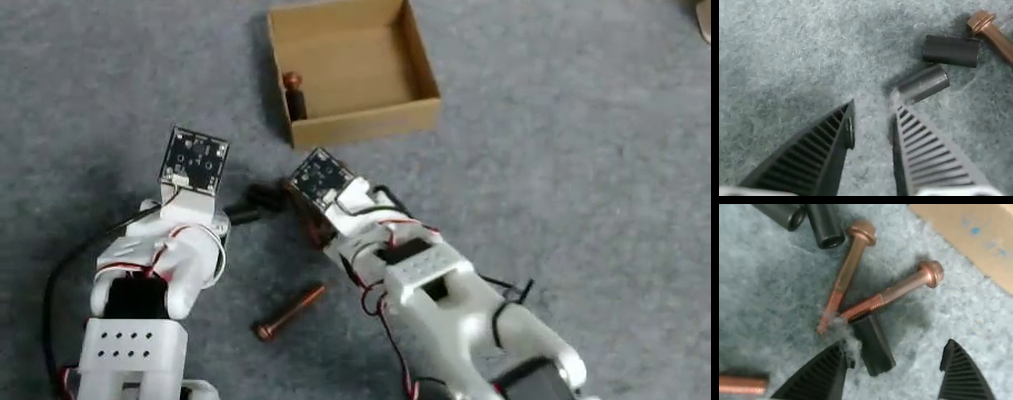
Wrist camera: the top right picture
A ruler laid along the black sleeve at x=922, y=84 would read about 0.03 m.
